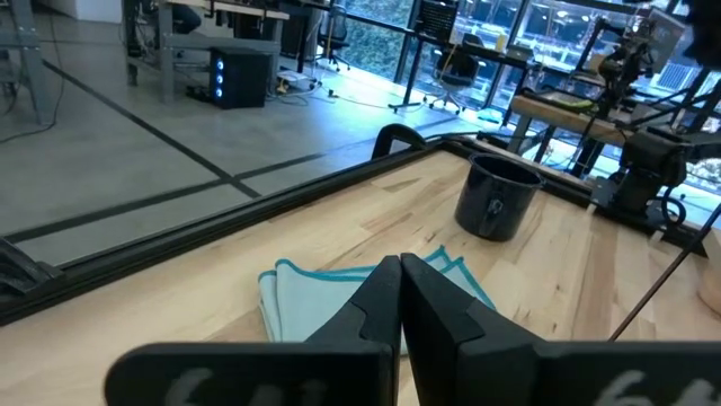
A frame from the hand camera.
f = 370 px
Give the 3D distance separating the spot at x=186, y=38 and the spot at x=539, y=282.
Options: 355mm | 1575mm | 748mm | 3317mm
3317mm
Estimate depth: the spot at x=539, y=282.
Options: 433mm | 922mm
433mm
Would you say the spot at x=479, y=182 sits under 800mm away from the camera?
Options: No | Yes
Yes
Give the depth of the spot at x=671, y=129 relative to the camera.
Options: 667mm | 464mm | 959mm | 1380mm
667mm
